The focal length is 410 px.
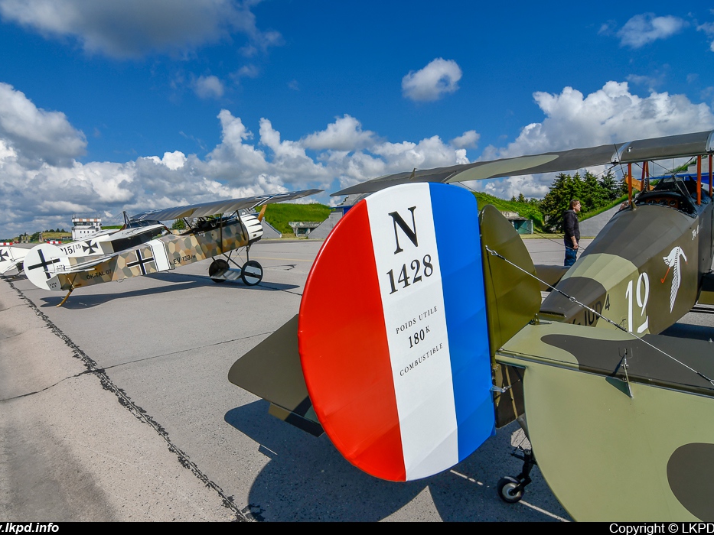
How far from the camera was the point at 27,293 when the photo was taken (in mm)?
12609

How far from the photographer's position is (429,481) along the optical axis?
104 inches

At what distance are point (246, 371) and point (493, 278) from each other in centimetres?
157

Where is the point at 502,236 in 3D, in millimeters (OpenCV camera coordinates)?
(764, -162, 2124)

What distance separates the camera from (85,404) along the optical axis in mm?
4095

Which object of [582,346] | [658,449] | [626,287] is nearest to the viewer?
[658,449]

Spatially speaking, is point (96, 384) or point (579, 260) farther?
point (96, 384)

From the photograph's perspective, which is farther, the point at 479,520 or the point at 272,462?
the point at 272,462

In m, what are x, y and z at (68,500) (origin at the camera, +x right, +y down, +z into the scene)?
(-1.82, 1.48, 2.59)

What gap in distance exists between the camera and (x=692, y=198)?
14.9 ft

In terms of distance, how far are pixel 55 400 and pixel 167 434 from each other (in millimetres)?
1687

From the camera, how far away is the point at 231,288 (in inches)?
467

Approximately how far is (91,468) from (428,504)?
242cm

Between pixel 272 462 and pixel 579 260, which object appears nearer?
pixel 272 462

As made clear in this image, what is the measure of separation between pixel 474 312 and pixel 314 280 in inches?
37.6

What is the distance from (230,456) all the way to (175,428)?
786mm

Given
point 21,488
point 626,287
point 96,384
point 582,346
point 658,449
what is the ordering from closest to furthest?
point 658,449
point 582,346
point 21,488
point 626,287
point 96,384

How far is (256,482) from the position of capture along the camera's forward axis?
275 cm

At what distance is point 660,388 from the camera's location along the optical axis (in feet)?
5.75

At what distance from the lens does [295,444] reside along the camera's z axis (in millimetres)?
3239

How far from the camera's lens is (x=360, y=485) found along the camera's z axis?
2.65 m

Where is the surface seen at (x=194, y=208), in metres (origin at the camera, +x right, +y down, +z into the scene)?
(-4.96, -1.82, 12.49)

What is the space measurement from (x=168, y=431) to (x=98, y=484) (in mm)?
753
